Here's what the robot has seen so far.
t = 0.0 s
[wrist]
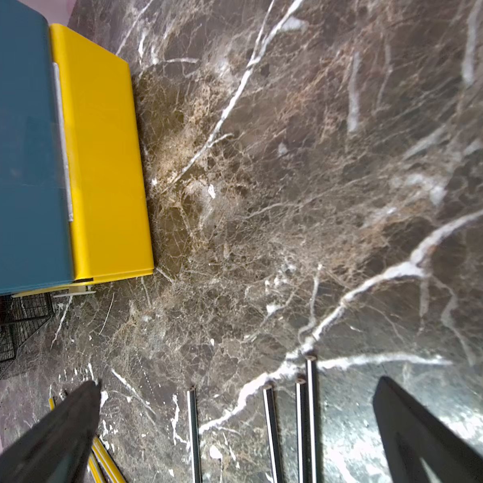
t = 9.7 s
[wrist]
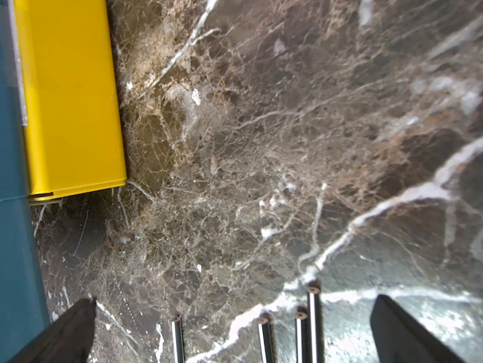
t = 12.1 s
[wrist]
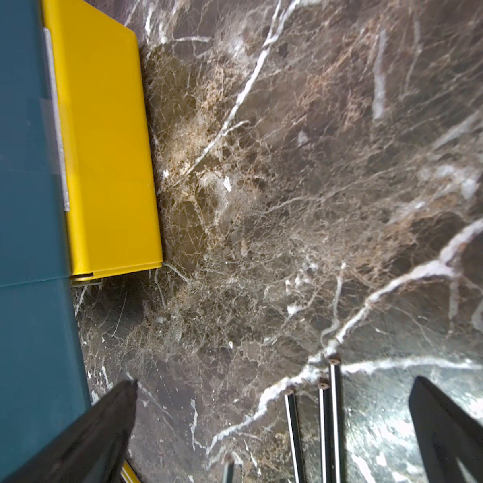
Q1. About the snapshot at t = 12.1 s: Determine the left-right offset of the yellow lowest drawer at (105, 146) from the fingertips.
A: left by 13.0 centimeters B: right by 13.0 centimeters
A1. A

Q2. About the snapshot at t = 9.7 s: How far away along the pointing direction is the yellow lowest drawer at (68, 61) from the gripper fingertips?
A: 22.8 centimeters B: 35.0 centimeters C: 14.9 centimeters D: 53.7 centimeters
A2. C

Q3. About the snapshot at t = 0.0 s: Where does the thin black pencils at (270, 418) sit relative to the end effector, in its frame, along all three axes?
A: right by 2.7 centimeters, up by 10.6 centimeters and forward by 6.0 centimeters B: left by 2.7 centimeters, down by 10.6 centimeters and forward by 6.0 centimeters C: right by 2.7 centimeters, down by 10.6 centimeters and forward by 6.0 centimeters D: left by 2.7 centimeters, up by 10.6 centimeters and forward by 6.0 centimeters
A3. C

